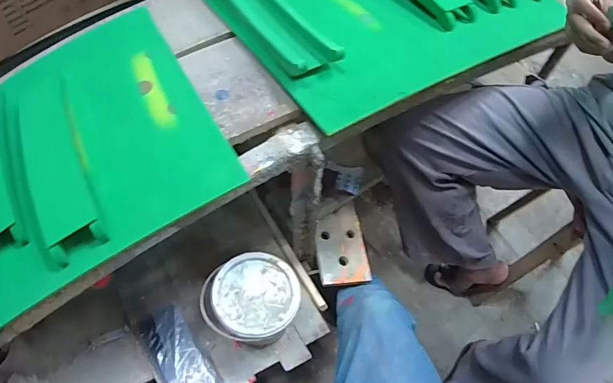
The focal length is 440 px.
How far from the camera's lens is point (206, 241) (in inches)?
31.27

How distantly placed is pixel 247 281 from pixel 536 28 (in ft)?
2.088

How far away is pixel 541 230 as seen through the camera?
116.1cm

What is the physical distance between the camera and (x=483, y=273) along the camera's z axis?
36.64 inches

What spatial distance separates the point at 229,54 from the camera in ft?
1.877

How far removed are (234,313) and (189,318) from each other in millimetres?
146

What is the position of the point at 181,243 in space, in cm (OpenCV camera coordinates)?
(-23.8, 9.4, 79.4)

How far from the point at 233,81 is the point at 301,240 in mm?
301

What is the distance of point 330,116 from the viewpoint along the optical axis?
0.500 meters

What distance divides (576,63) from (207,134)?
1696 millimetres

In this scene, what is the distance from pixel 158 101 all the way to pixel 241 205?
32.5cm

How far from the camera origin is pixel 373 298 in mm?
568

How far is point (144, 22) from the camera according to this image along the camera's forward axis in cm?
60.2

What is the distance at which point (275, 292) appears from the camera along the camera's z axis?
619 millimetres

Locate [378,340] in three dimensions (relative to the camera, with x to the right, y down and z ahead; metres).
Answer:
(0.088, 0.186, 0.517)

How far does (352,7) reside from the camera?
61.9 centimetres

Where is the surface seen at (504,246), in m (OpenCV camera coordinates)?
(0.547, 0.146, 1.109)
